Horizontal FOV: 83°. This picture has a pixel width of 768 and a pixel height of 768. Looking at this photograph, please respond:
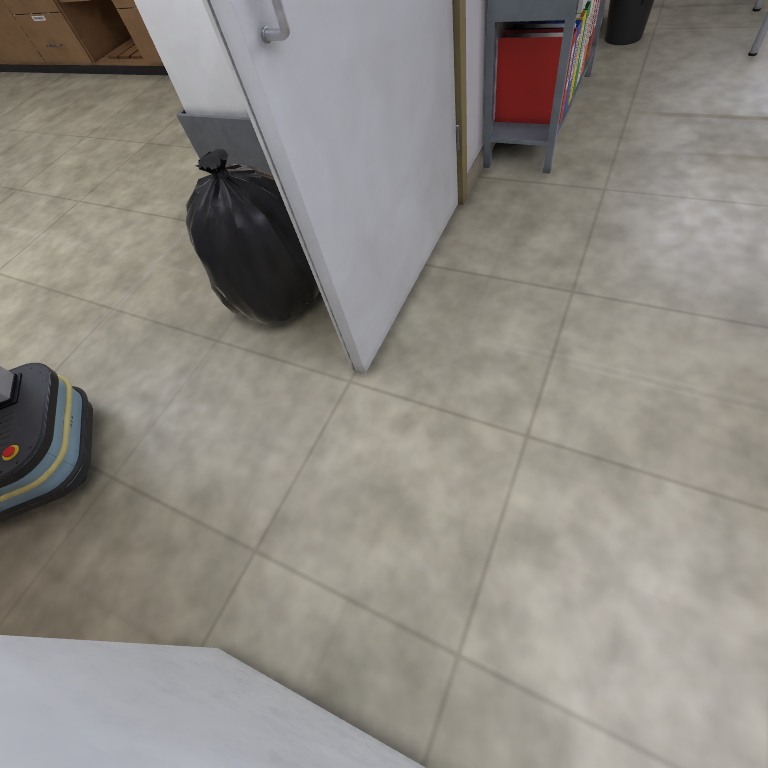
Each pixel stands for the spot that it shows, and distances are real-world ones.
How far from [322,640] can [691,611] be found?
2.828ft

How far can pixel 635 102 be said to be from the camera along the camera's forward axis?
2087mm

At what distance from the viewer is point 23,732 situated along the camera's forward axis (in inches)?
15.93

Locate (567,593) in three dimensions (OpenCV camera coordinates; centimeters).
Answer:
(44.0, 50.3, 103.6)

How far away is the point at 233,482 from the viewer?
1.346 m

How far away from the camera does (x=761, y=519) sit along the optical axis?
3.449 ft

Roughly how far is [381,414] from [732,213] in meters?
1.506

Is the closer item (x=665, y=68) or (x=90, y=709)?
(x=90, y=709)

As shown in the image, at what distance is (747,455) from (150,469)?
69.01 inches

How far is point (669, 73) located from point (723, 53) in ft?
1.005

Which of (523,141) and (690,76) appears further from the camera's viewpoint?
(690,76)

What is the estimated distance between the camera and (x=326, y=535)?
1.208 meters

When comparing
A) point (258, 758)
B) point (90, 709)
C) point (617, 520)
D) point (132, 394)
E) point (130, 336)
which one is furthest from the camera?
point (130, 336)

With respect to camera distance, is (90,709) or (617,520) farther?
(617,520)

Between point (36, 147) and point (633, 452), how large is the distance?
4039mm

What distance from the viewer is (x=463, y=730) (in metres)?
0.931

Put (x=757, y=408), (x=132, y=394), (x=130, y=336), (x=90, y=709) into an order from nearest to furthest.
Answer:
1. (x=90, y=709)
2. (x=757, y=408)
3. (x=132, y=394)
4. (x=130, y=336)

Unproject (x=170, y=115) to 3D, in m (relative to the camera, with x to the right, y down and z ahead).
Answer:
(-1.443, -1.815, 2.916)

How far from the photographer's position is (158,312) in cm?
184.2

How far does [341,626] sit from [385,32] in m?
1.453

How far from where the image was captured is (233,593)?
1166 millimetres

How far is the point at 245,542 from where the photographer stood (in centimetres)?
123.6

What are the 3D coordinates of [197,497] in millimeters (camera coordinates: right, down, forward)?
(-579, 352, 1339)
